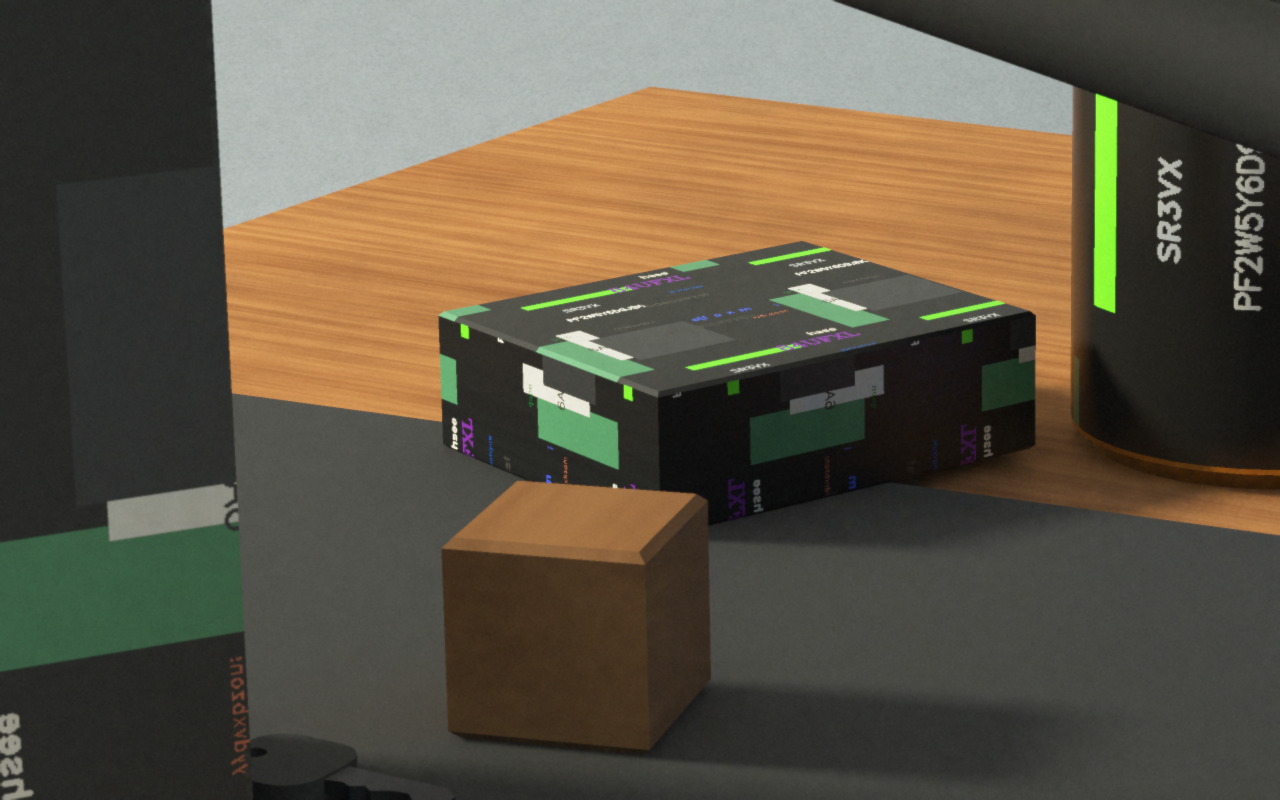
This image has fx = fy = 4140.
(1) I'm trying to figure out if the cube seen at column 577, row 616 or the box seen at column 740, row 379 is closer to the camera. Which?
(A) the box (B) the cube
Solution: (B) the cube
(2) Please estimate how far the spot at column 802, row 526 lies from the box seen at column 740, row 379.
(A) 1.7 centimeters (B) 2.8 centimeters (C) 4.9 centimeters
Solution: (B) 2.8 centimeters
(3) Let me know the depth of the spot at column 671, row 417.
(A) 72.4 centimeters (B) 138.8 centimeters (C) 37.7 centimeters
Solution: (A) 72.4 centimeters
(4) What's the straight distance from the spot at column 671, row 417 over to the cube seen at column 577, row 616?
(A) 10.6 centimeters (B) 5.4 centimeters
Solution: (A) 10.6 centimeters
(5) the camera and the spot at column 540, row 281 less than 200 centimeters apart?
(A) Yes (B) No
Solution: (A) Yes
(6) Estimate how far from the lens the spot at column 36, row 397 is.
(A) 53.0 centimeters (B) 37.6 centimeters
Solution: (A) 53.0 centimeters
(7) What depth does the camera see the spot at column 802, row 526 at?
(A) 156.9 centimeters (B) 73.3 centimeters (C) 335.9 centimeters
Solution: (B) 73.3 centimeters
